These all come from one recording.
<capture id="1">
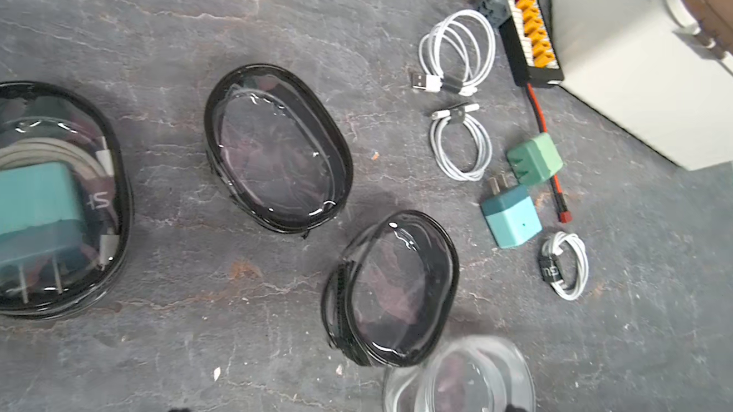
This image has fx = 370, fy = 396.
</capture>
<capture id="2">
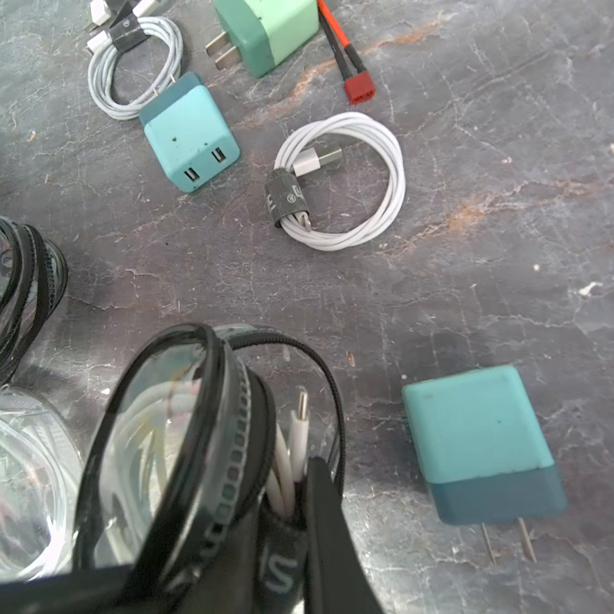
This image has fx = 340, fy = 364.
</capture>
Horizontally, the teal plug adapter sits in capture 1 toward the right.
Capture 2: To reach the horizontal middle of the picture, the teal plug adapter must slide right.
